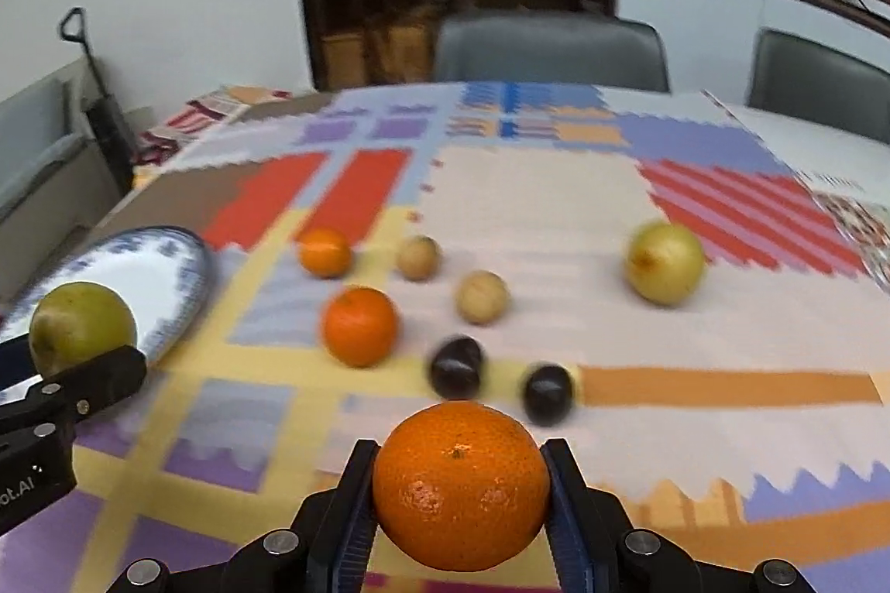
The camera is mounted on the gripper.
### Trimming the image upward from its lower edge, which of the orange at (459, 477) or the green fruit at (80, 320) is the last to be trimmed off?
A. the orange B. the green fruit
B. the green fruit

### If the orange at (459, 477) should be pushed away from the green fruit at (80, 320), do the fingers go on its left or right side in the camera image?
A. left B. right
A. left

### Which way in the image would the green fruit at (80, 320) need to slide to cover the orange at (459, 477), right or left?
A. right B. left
A. right

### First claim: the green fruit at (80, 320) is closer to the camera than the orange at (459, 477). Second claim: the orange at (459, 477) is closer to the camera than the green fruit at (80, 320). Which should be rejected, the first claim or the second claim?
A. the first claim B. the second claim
A. the first claim

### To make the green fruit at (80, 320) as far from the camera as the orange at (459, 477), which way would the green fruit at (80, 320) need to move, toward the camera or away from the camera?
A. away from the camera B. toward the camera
B. toward the camera

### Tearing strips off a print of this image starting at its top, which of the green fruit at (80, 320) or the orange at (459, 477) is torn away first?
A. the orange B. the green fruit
B. the green fruit

